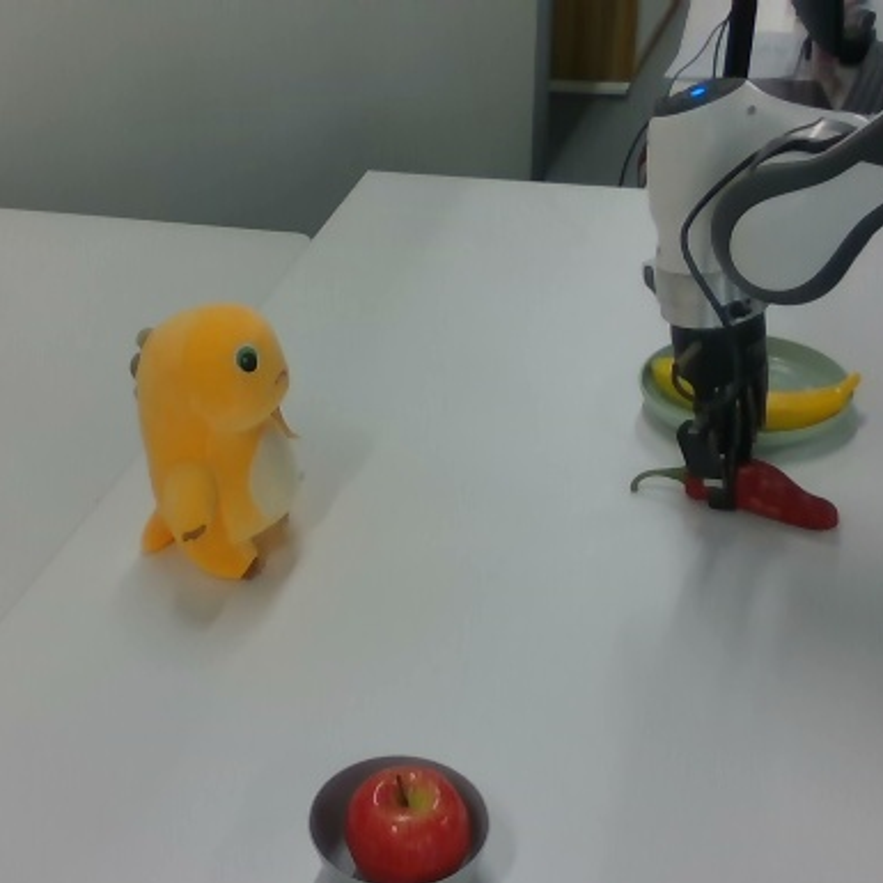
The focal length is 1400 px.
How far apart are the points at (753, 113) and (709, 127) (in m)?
0.033
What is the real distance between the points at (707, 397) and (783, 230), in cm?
22.5
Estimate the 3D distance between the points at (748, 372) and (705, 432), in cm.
6.0
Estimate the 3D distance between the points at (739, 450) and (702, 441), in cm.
10.6
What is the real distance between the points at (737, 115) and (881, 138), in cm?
14.6
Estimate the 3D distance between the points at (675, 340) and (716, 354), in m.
0.040
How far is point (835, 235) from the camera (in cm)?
95.4
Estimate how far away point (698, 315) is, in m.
1.124
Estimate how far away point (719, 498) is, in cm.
122.1
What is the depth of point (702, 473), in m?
1.195
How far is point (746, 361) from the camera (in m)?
1.147
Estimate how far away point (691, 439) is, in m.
1.166
